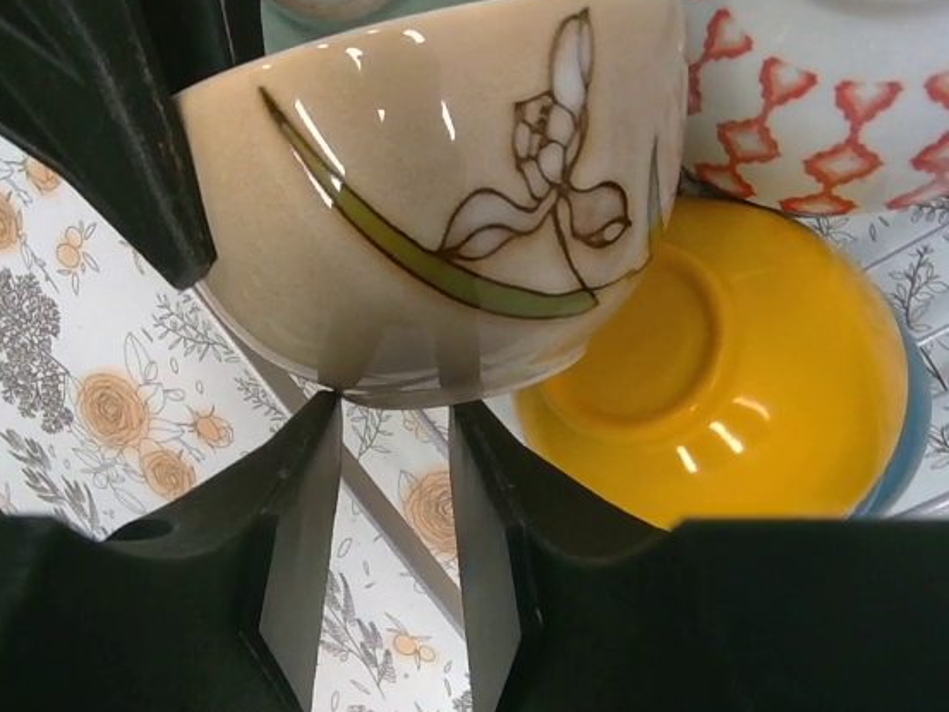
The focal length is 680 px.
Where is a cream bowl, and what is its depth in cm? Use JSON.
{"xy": [440, 187], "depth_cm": 10.1}
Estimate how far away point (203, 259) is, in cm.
11.3
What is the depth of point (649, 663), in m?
0.04
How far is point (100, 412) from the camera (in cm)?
33.1
